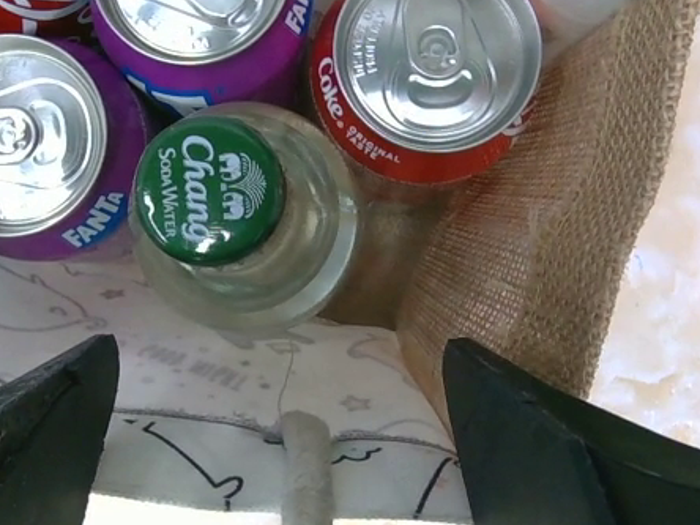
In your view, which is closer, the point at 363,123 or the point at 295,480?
the point at 295,480

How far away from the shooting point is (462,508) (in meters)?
0.133

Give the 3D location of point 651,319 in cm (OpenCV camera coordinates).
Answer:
(13.3, 2.5, 28.3)

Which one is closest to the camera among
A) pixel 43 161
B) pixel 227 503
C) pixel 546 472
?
pixel 546 472

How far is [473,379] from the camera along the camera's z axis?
0.129 meters

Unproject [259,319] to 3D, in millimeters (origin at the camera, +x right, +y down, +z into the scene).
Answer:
(-24, 15, 163)

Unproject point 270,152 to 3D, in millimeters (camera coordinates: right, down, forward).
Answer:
(-14, -20, 110)

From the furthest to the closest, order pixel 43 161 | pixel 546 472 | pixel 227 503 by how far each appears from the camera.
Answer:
pixel 43 161
pixel 227 503
pixel 546 472

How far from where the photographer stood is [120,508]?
268 mm

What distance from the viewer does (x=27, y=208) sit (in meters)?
0.156

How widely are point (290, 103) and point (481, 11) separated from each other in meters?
0.063

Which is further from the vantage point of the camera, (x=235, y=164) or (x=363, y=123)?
(x=363, y=123)

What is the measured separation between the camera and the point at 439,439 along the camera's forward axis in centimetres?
15.6

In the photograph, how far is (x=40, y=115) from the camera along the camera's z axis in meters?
0.155

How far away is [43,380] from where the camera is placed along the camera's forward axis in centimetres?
10.5

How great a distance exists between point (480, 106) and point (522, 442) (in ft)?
0.304

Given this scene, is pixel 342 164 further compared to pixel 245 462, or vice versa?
pixel 342 164

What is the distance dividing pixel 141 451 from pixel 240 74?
0.101 meters

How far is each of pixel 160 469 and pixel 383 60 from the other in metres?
0.116

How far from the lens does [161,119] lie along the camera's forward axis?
0.615 feet

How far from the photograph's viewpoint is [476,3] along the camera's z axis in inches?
6.44

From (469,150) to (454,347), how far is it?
5.5 cm

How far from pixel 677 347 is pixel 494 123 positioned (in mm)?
175
